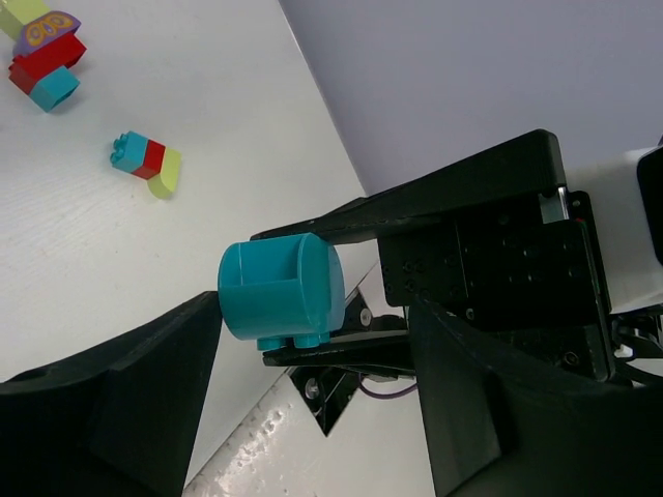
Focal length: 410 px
Could you estimate how far the yellow-green brick seen at [162, 185] is from the fingertips of the gripper?
a) 0.478 m b) 0.336 m
=> b) 0.336 m
